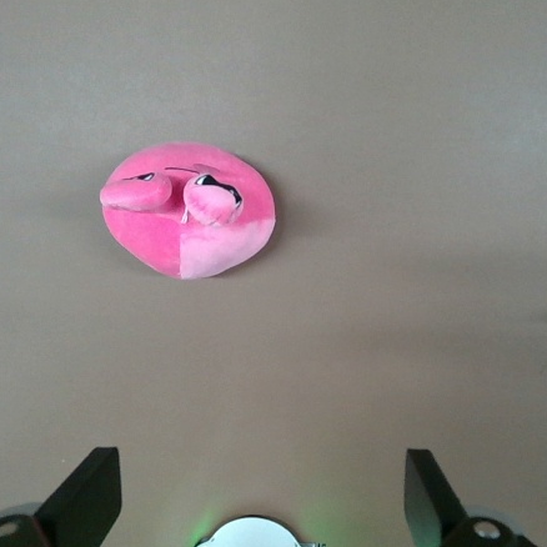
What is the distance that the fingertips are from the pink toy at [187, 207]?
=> 12.6 in
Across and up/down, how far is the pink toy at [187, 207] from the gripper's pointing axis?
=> left 3.4 in; up 4.7 in
